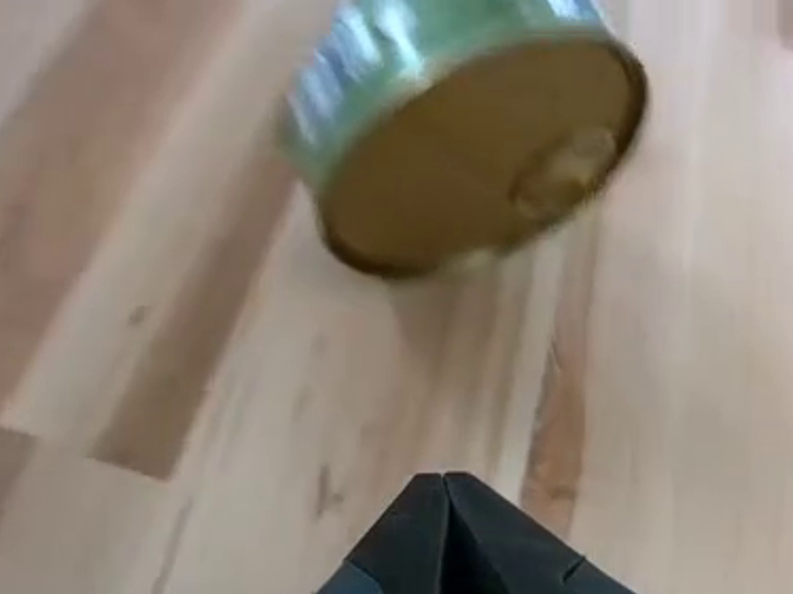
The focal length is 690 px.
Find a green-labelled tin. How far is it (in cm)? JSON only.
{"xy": [463, 113], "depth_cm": 15.9}
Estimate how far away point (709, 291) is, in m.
0.23
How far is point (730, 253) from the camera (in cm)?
23.8
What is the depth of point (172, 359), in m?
0.18
